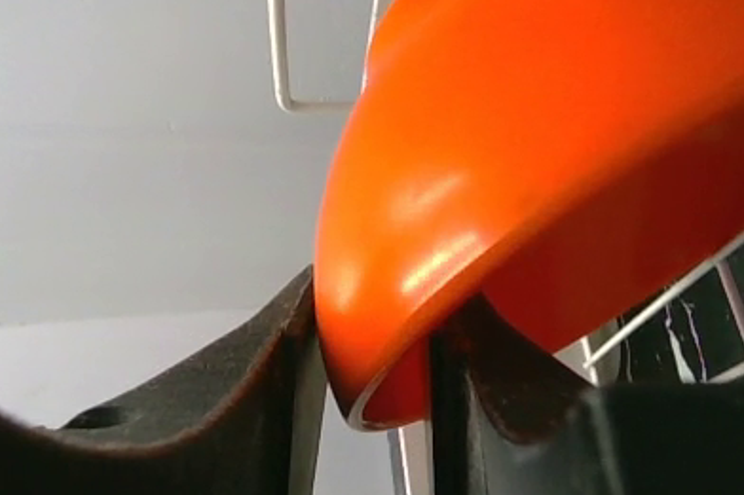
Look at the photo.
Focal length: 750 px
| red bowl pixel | 627,110 |
